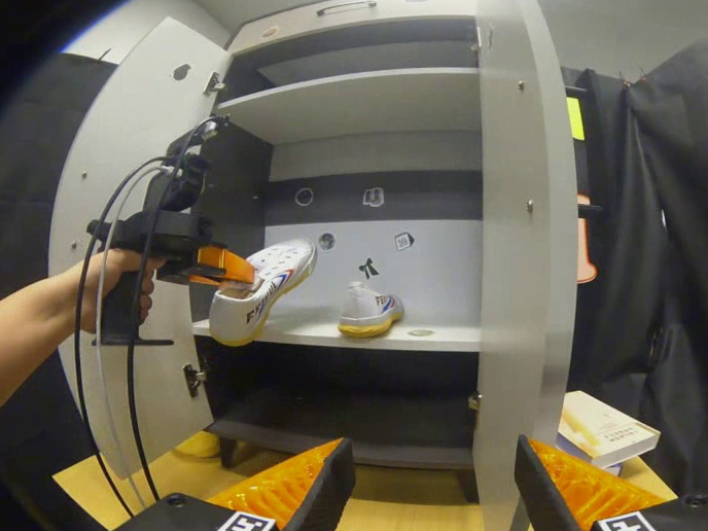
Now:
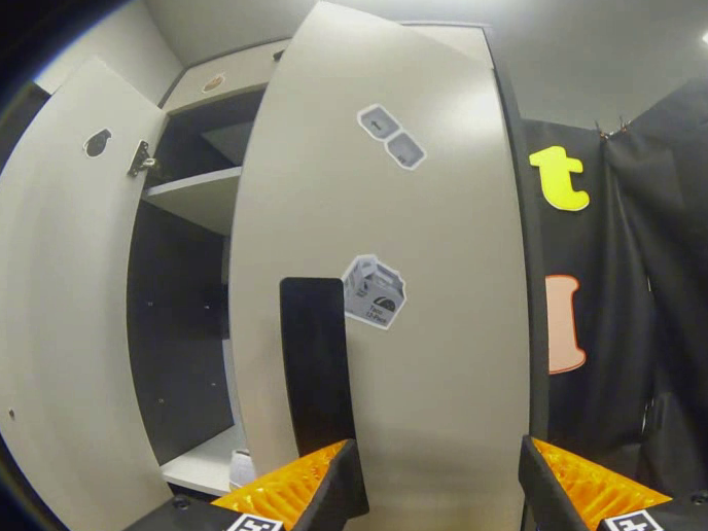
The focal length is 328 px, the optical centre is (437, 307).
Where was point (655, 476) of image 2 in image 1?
[657, 409]
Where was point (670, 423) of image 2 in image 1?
[677, 354]
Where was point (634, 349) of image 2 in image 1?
[645, 275]
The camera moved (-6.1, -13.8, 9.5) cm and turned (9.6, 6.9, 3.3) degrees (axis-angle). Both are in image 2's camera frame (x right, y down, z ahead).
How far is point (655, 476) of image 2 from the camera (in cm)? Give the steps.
Same point in image 1: (657, 409)
Lens distortion: too large to triangulate
Estimated depth ~ 73.1 cm
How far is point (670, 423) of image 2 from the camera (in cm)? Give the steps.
Same point in image 1: (677, 354)
Lens distortion: too large to triangulate
Estimated depth ~ 75.4 cm
